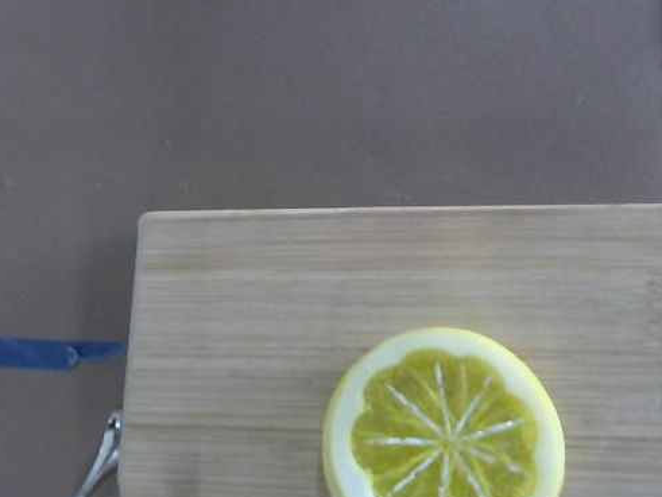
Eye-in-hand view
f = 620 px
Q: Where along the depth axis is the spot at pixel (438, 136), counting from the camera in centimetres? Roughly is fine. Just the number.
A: 21
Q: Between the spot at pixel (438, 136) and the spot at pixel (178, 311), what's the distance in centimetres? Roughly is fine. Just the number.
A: 10
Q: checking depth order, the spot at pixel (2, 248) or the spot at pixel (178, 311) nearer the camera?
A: spot at pixel (178, 311)
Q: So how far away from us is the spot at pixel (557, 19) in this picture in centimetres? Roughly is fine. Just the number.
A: 21
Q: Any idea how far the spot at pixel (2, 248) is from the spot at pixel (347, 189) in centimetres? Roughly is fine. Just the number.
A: 12
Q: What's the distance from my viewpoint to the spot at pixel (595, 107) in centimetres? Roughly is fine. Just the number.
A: 20
